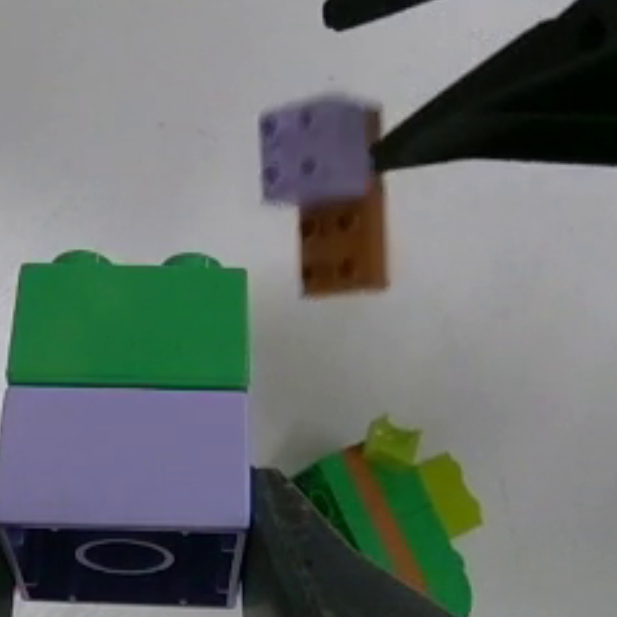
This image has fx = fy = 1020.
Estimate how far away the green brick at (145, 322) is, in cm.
13.6
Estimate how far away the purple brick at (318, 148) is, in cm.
34.3
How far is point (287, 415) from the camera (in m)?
0.42
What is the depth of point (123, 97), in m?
0.45
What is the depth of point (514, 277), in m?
0.49
